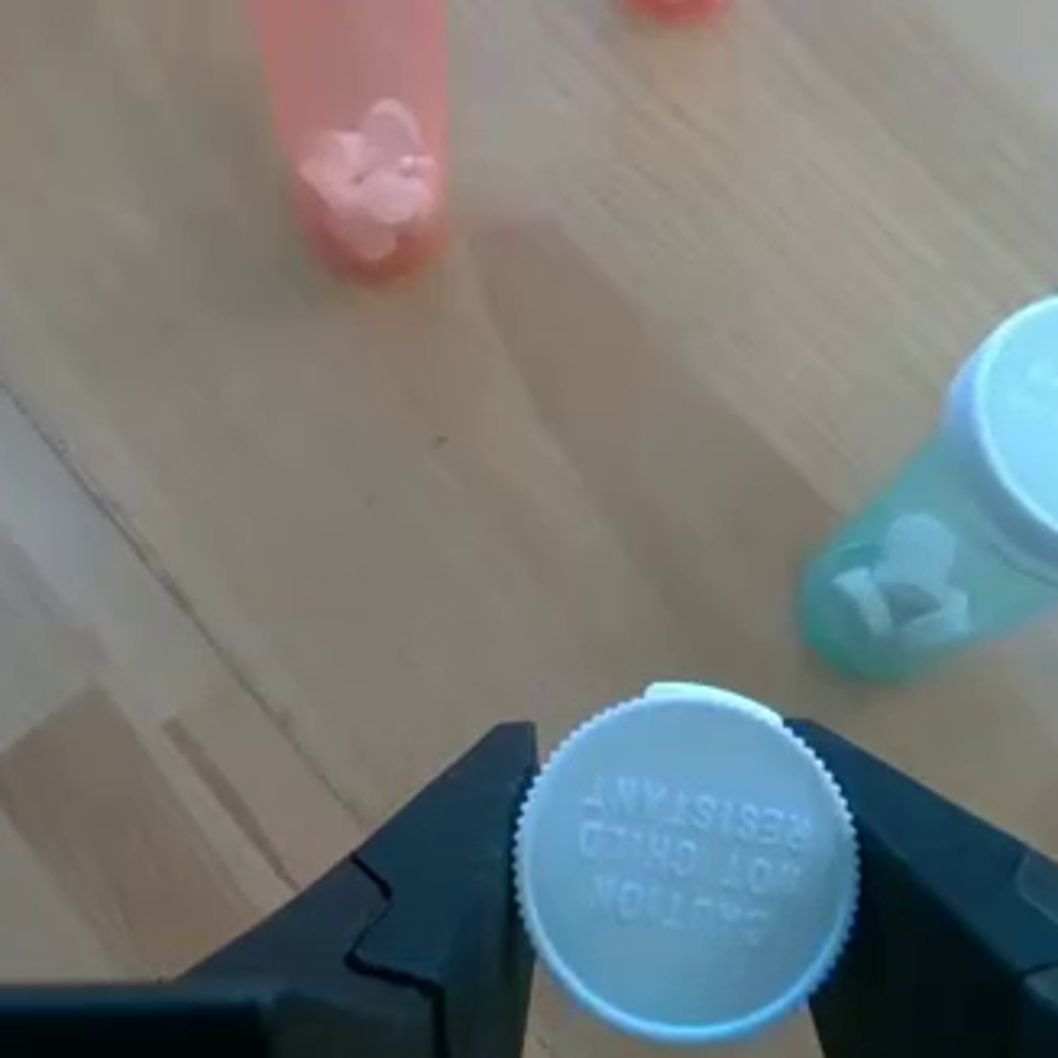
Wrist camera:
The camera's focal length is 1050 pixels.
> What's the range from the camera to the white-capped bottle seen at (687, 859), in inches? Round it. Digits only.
3
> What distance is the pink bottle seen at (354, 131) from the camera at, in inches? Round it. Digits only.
6
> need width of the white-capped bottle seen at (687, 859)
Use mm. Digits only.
26
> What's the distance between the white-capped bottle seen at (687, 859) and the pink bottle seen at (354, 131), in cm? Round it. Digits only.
12
